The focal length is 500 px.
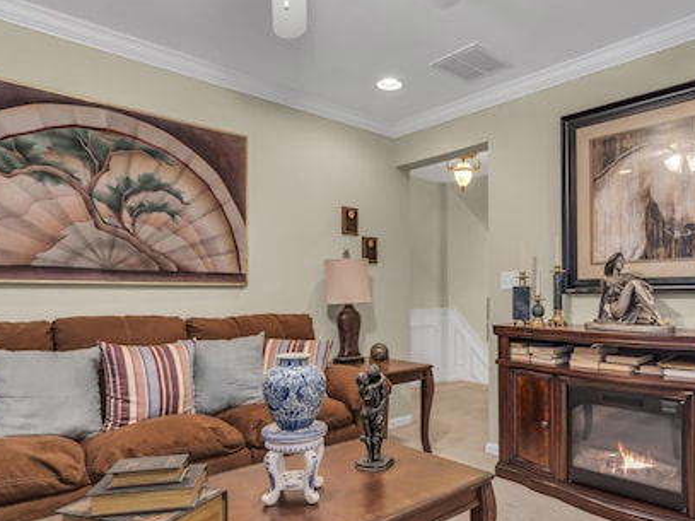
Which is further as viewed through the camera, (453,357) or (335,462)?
(453,357)

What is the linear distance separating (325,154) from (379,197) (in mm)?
612

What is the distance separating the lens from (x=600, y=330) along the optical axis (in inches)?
95.6

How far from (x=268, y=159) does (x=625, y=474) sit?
117 inches

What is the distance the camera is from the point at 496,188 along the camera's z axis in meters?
3.51

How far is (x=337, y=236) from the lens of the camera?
13.1ft

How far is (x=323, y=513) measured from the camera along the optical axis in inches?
55.3

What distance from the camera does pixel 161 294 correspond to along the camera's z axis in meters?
3.20

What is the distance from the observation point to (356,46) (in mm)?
3022

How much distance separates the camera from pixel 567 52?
293 centimetres

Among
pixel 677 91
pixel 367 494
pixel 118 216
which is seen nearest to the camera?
pixel 367 494

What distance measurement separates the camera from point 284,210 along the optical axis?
3.72m

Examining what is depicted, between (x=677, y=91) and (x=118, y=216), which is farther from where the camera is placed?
(x=118, y=216)

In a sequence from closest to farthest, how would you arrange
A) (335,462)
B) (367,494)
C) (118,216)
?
(367,494) → (335,462) → (118,216)

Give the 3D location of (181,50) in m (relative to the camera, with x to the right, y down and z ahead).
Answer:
(-0.96, -1.24, 3.23)

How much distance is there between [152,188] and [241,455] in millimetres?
1673

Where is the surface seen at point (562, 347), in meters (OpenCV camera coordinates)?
(1.25, 0.50, 2.72)

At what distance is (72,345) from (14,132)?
1.11m

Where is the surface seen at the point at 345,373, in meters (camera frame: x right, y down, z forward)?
(0.00, 0.69, 3.05)

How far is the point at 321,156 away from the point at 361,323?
134 centimetres

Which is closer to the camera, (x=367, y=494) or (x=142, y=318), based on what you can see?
(x=367, y=494)

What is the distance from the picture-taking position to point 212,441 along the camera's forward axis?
2.29 metres

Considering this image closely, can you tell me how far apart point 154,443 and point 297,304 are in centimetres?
169
